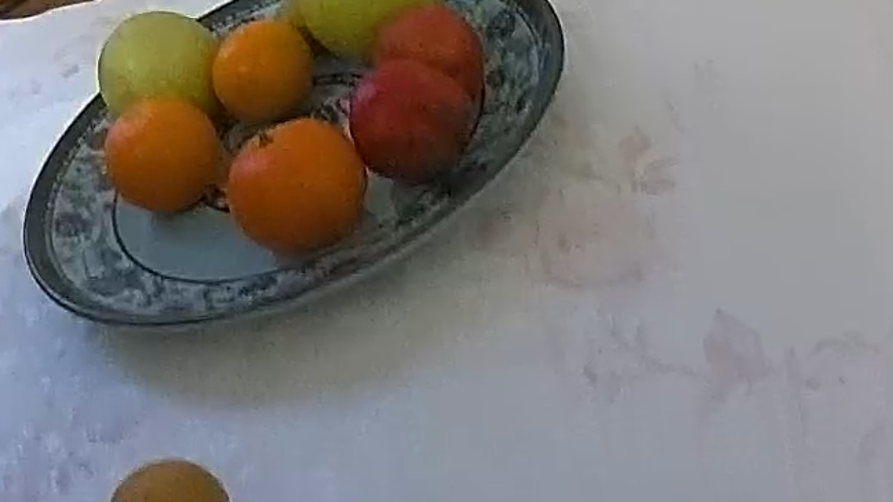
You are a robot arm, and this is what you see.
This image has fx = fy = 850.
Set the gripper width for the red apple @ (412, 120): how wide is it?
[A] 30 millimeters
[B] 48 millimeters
[A]
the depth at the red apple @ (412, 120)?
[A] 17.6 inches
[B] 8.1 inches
[B]
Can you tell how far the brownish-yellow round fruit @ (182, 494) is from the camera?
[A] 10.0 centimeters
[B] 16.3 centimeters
[B]
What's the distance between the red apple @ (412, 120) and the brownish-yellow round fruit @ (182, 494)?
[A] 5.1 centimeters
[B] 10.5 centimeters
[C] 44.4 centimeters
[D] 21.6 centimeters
[B]
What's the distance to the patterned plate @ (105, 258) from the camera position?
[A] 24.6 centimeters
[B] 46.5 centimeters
[A]
